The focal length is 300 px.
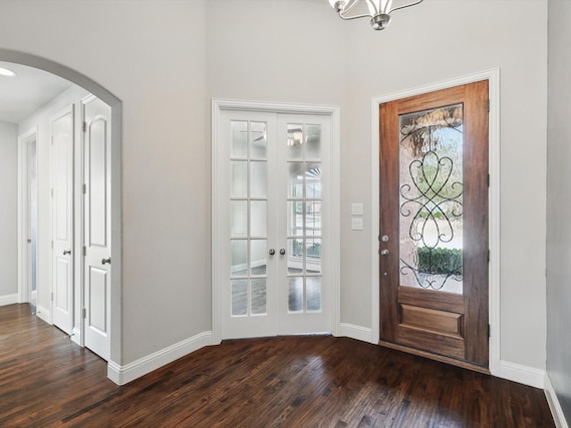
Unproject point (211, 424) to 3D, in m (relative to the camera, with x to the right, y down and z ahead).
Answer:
(-0.45, 1.27, 1.82)

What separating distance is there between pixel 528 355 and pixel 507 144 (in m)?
1.57

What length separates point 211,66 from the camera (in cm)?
287

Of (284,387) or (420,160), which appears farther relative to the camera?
(420,160)

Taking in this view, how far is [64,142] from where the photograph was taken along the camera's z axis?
10.8 ft

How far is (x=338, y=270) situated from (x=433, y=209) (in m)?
1.06

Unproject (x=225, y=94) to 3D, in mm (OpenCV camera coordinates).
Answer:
(-578, -1145, 2892)

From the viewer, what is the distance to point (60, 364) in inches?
102

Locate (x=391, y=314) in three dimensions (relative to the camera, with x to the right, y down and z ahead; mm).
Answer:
(992, 936, 2814)

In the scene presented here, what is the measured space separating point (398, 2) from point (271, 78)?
4.39 ft

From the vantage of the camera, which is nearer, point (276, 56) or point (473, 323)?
point (473, 323)

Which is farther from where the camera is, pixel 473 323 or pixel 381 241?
pixel 381 241

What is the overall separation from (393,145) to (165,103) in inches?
80.7

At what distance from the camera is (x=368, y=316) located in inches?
116

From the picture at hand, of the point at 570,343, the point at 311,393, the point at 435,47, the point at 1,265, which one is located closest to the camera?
the point at 570,343

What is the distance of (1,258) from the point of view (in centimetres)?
432

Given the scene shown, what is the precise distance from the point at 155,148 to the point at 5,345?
8.39 feet

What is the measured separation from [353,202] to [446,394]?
5.57 feet

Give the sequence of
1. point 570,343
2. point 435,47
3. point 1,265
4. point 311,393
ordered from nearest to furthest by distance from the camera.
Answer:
1. point 570,343
2. point 311,393
3. point 435,47
4. point 1,265

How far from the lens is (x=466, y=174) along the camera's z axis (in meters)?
2.44

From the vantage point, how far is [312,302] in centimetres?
310

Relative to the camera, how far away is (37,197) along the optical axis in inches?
151

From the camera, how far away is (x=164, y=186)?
8.31 feet
